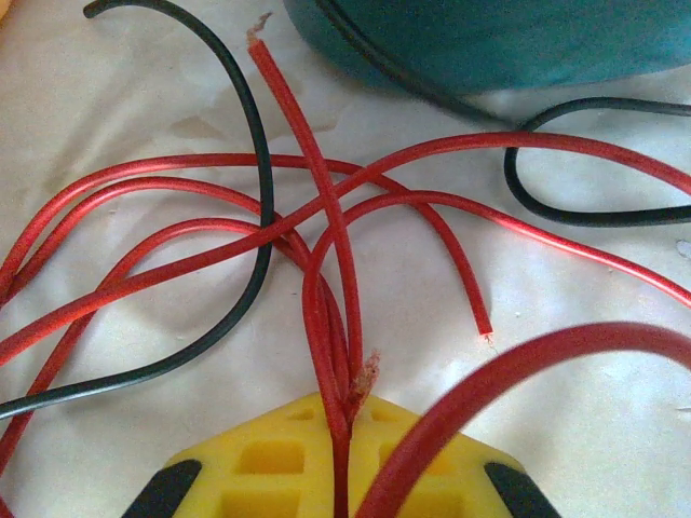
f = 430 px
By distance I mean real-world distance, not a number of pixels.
pixel <136, 149> ↔ pixel <361, 340> distance: 0.080m
pixel <446, 340> camera distance: 0.104m
estimated depth of pixel <59, 203>: 0.107m
distance from camera to pixel <639, 373>: 0.104m
pixel <361, 340> camera range: 0.096m
pixel <246, 125> camera depth: 0.120m
estimated depth of pixel <238, 25>: 0.131m
